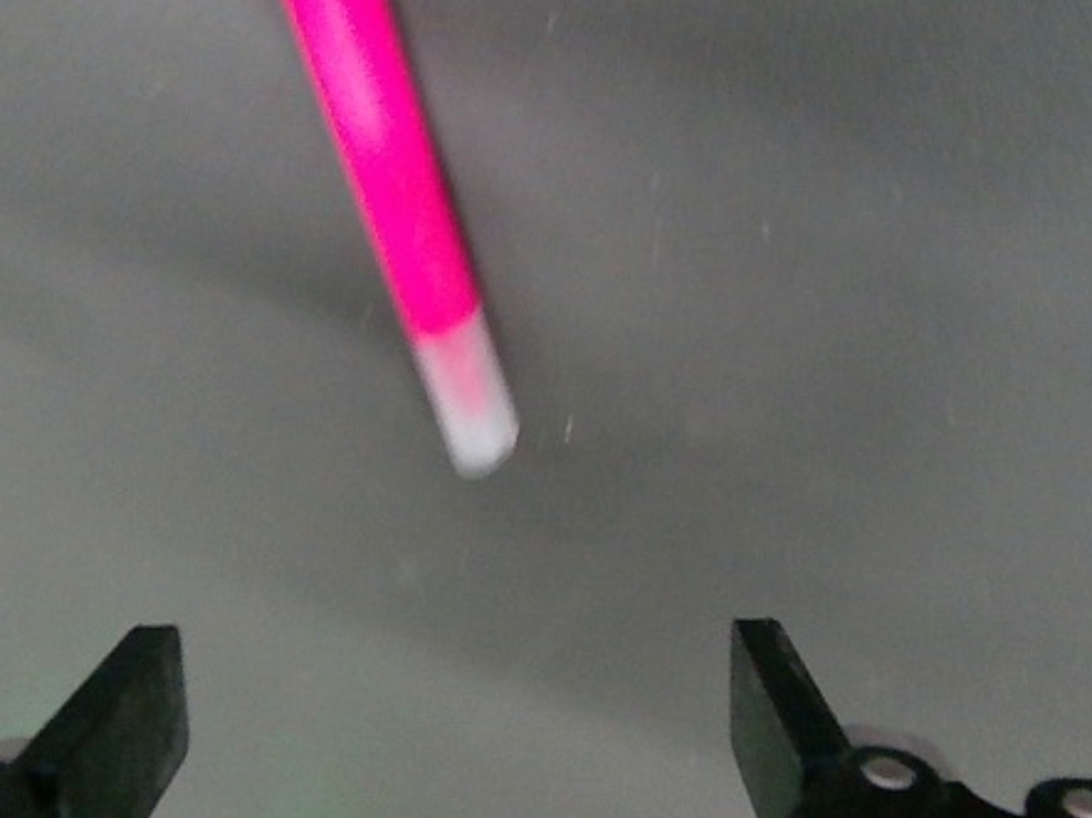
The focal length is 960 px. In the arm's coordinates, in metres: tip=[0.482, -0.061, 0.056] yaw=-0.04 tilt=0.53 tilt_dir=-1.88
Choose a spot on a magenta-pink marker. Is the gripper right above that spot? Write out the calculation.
Magenta-pink marker: at (371, 129)
Where the gripper would land: (517, 444)
Error right in the picture: about -0.022 m
Error up in the picture: about 0.078 m
Picture right, in the arm's axes = (cos(yaw), sin(yaw)) = (cos(-0.04), sin(-0.04)) = (0.999, -0.040)
Picture up, in the arm's axes = (-sin(yaw), cos(yaw)) = (0.040, 0.999)
Move = error right * picture right + error up * picture up = -0.022 * (0.999, -0.040) + 0.078 * (0.040, 0.999) = (-0.019, 0.079) m
New position = tip + move = (0.482, -0.061) + (-0.019, 0.079) = (0.463, 0.018) m
Distance to move = sqrt((-0.019)^2 + 0.079^2) = 0.081 m
Lined up (within 0.02 m)? 0.081 >= 0.02, so no
